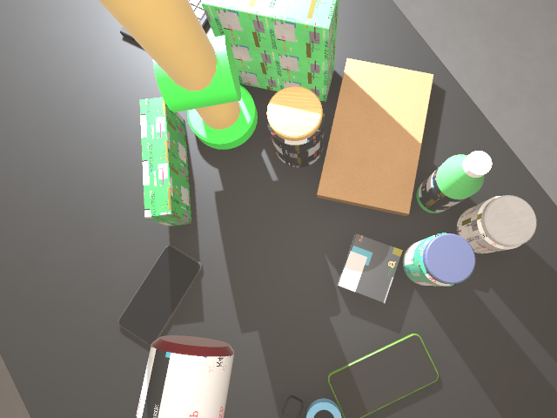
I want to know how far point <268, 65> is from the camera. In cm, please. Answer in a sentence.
Measured from the camera, point <268, 65> is 61.4 cm away.
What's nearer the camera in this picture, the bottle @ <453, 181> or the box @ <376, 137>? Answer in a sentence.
Of the two, the bottle @ <453, 181> and the box @ <376, 137>, the one nearest the camera is the bottle.
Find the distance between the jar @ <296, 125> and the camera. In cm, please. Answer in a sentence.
The camera is separated from the jar @ <296, 125> by 53.5 cm.
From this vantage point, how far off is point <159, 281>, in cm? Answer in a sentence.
From where the picture was taken, point <159, 281> is about 64.5 cm away.
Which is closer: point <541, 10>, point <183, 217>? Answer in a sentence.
Between point <541, 10> and point <183, 217>, the one more in the foreground is point <183, 217>.
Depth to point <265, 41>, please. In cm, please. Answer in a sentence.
The estimated depth of point <265, 41> from the camera is 55.0 cm.
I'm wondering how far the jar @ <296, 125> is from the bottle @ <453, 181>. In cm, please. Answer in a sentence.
Measured point to point, the bottle @ <453, 181> and the jar @ <296, 125> are 22.0 cm apart.
